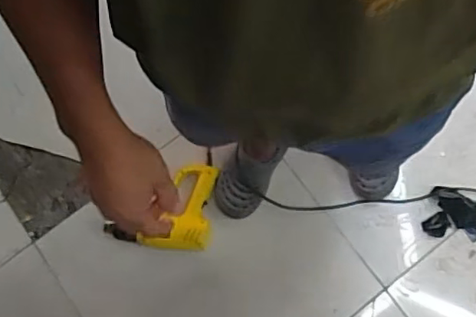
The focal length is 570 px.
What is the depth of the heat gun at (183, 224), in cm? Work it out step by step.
Edges: (104, 224), (210, 224)
True span: about 24.7 cm
Span in pixels = 210 - 104 = 106 px
Depth = focal length * true span / span in pixels = 570 * 24.7 / 106 = 132.8 cm
